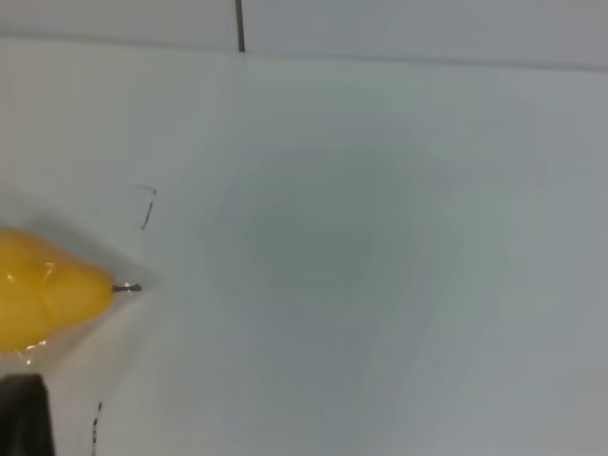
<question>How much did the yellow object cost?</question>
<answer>Can't tell from the photo.</answer>
<question>What's the range from the camera to the pear seen at (22, 287)? A rough figure will do.</question>
<answer>47 cm.</answer>
<question>For the point at (309, 108) and the point at (114, 283), which is farther from the camera?</question>
<answer>The point at (309, 108).</answer>
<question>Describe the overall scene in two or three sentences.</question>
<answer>A mostly bare, pale surface fills the view, with a shiny yellow object with a dark stem partly cut off at the left edge. Thin dark marks are on the surface near it, and something dark sits in the lower left corner. A seam runs across the top, with a short dark line meeting it.</answer>
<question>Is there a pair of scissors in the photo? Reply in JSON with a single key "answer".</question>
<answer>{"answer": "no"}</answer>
<question>Of the two, the point at (300, 99) and the point at (607, 364), which is closest to the camera?</question>
<answer>The point at (607, 364).</answer>
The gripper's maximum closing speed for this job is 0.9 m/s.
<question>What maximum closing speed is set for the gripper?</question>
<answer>The gripper's maximum closing speed is set to 0.9 m/s.</answer>
